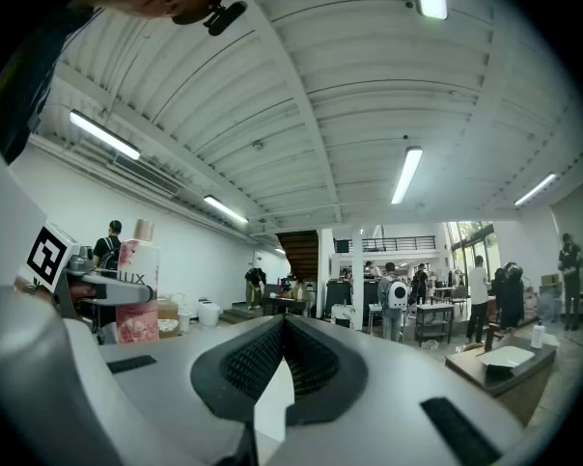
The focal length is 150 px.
Okay, the spot at 233,141 versus the spot at 263,217: which one's closer to the camera? Answer: The spot at 233,141
Okay, the spot at 193,290 versus the spot at 415,167: which one's closer to the camera? Answer: The spot at 415,167
Okay, the spot at 327,218 versus the spot at 219,142: which one's closer to the camera? Answer: The spot at 219,142
What distance is the spot at 295,129 from the camera at? Answer in meters. Answer: 1.53 meters
